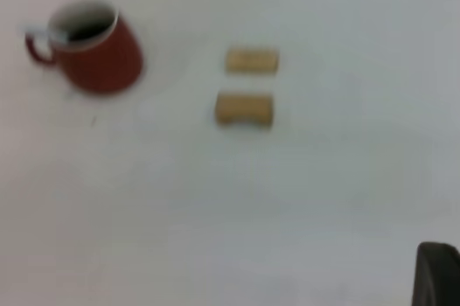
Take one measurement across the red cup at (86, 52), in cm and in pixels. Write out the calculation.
Actual span: about 9.0 cm
Opposite edges: (62, 70), (127, 24)
Apparent span = sqrt((127 - 62)^2 + (70 - 24)^2) = 80 px
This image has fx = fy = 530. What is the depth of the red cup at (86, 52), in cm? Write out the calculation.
Distance from the camera = focal length * actual span / apparent span = 530 * 9.0 / 80 = 59.6 cm
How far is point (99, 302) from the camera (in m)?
0.511
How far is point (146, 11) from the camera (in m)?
0.729
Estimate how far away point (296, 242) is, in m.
0.539
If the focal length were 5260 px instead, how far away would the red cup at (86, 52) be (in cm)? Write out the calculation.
Distance from the camera = focal length * actual span / apparent span = 5260 * 9.0 / 80 = 591.8 cm
